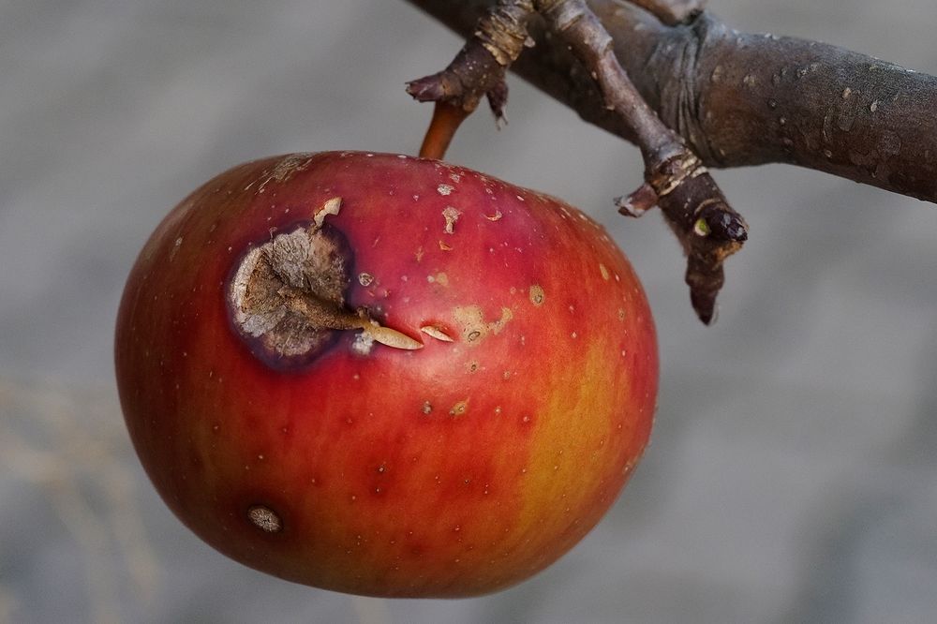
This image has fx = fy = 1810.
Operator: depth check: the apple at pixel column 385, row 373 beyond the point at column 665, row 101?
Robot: No.
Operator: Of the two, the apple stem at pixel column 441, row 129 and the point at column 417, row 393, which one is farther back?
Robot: apple stem at pixel column 441, row 129
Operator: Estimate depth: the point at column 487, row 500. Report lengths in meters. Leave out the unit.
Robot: 0.231
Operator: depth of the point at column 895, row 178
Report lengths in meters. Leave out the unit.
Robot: 0.225
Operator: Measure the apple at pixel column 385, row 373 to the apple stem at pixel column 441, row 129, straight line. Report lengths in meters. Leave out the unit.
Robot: 0.048
